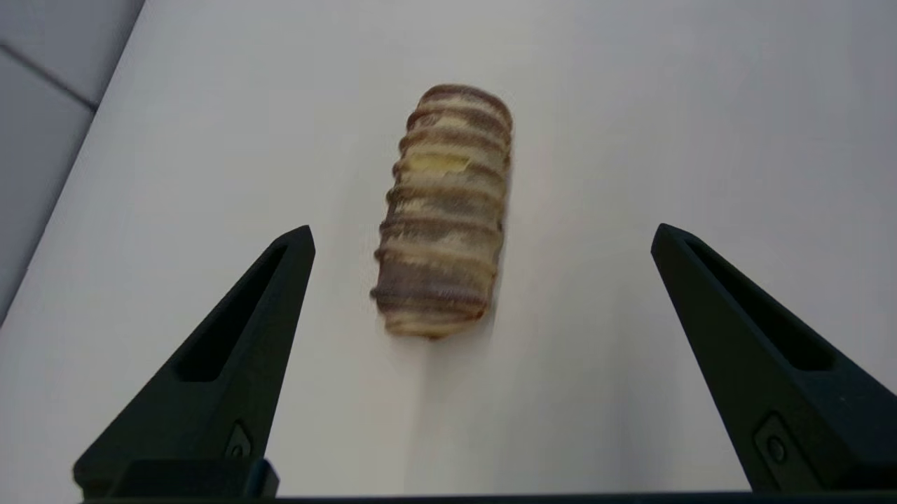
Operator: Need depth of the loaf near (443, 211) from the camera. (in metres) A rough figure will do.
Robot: about 0.24 metres
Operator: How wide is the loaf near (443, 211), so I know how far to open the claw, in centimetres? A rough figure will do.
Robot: about 7 centimetres
